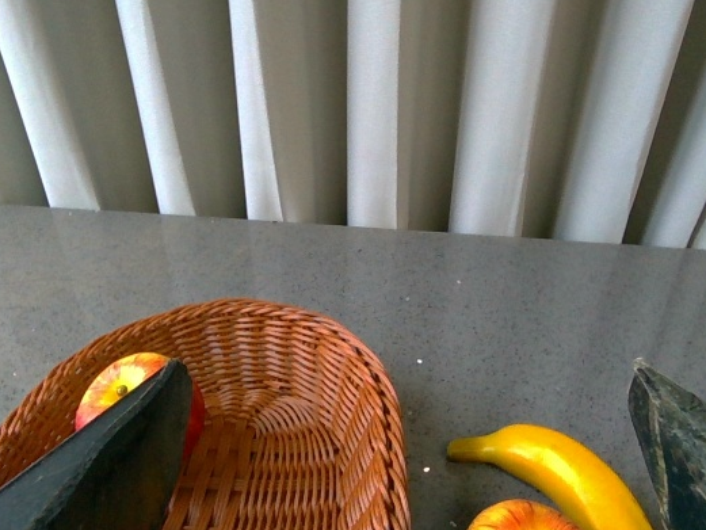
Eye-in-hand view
Query: Quick check: is the end effector to the left of the banana at (575,483)? (Y/N)
Result: Y.
Query: Gripper should back off from the banana at (575,483). Down or up in the image?
Result: Up.
Query: Is a 6 cm forward movement of the gripper going to undershoot the banana at (575,483) with the fingertips? (Y/N)
Result: Y.
